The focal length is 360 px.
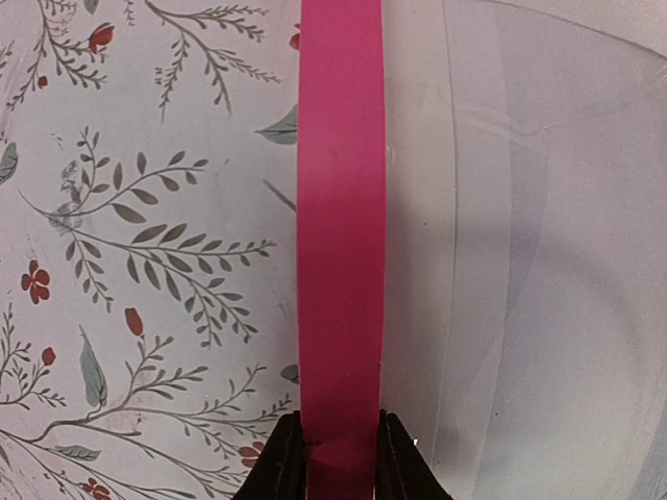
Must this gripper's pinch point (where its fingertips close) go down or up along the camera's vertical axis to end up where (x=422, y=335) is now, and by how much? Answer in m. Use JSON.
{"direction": "up", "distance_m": 0.026}

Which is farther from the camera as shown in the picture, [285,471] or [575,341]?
[575,341]

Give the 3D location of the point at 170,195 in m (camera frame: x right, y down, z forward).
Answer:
(-0.049, -0.016, 0.098)

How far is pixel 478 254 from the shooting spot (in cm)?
10.0

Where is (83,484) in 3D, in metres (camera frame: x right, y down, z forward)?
(-0.114, 0.107, 0.108)

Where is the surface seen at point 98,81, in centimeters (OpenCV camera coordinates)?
(-8.2, -5.7, 9.5)

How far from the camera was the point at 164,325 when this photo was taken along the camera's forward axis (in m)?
0.101

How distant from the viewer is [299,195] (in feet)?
0.270

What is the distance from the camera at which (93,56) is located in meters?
0.094

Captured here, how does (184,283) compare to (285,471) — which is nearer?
(285,471)

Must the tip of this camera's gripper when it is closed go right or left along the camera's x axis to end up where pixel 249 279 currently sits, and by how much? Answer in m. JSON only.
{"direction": "left", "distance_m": 0.026}

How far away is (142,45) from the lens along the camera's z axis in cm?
9.4

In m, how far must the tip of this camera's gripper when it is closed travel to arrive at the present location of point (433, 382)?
0.033

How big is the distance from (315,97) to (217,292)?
0.061 meters

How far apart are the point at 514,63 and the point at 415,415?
119 millimetres

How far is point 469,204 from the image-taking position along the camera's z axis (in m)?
0.099

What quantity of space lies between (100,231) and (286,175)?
0.065 m

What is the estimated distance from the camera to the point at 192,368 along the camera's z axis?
10.3 cm

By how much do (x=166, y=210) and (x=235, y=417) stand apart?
6.9 cm

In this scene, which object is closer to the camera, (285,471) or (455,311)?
(285,471)

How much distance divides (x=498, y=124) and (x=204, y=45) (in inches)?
3.74

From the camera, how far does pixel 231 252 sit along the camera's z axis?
0.100m

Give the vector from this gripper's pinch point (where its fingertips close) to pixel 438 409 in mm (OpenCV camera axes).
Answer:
(32, 1, 11)

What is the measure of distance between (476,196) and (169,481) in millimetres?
150

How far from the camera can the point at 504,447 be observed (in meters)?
0.106
